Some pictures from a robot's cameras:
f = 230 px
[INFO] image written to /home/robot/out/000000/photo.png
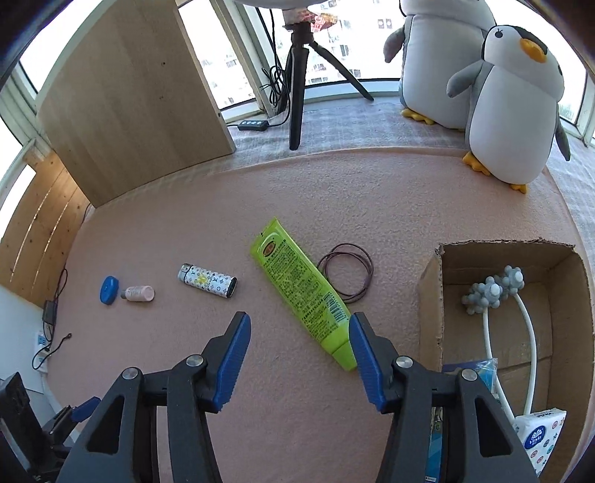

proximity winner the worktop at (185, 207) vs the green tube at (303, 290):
green tube
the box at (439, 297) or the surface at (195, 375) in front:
surface at (195, 375)
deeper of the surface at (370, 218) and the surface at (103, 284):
surface at (103, 284)
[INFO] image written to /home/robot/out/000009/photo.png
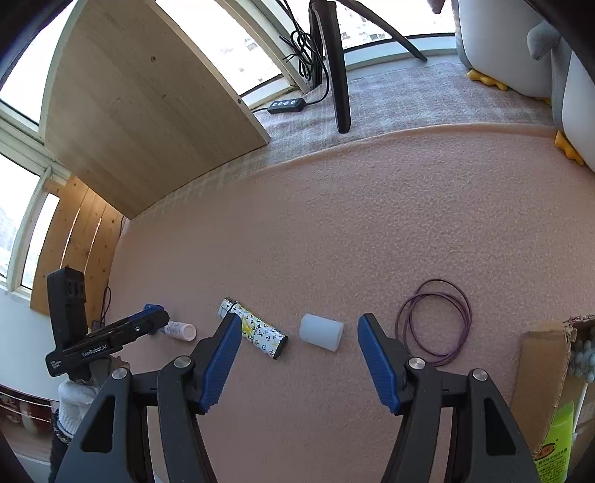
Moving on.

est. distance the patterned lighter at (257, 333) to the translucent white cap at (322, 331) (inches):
2.4
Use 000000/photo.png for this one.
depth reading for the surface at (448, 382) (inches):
2.5
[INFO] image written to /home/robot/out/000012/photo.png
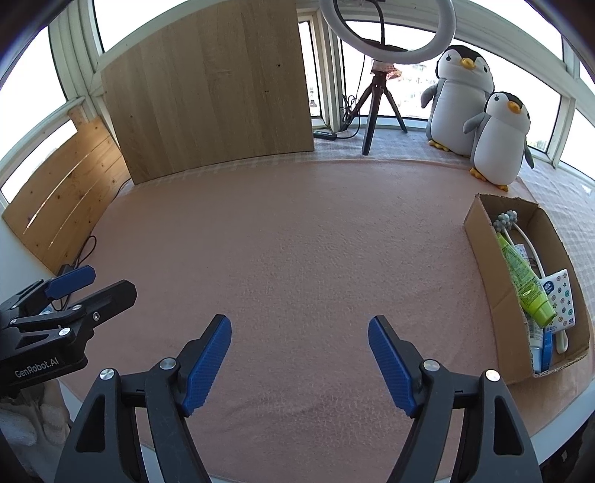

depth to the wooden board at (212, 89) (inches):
14.9
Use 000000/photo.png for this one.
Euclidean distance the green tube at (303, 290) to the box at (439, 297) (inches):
4.3
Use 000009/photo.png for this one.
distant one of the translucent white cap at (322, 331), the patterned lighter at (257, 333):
patterned lighter
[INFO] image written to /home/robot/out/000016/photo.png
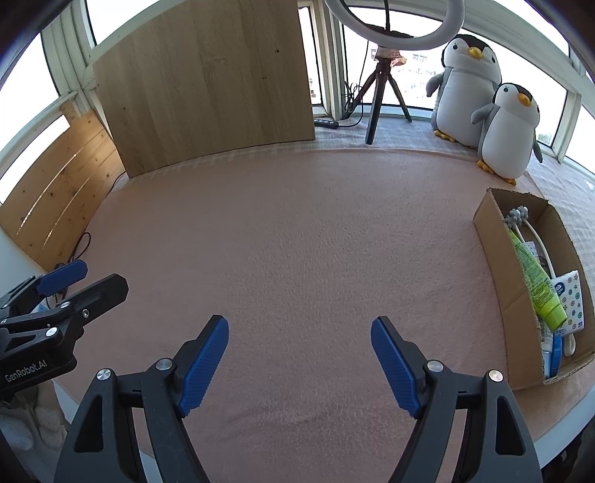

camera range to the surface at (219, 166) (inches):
17.2
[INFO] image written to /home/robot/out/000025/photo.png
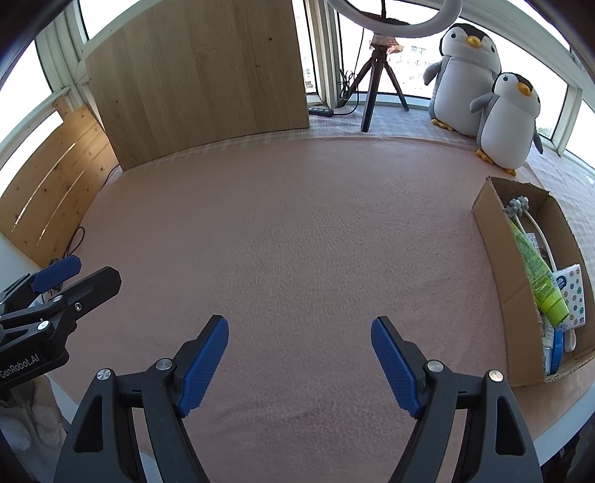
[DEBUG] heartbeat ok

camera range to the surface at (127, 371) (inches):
8.2
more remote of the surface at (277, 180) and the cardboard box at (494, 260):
surface at (277, 180)
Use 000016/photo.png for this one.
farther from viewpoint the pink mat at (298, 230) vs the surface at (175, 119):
surface at (175, 119)
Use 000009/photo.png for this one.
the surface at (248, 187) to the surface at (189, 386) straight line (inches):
9.8
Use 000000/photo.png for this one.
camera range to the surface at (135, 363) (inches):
8.7
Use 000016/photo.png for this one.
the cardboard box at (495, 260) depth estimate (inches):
8.4
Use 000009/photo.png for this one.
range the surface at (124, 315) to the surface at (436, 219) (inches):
22.6
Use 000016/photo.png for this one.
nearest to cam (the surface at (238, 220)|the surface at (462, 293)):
surface at (462, 293)
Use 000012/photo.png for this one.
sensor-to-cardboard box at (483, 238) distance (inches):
9.1
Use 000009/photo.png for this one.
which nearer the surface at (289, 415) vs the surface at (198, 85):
surface at (289, 415)
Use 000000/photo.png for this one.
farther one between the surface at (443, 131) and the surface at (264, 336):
surface at (443, 131)
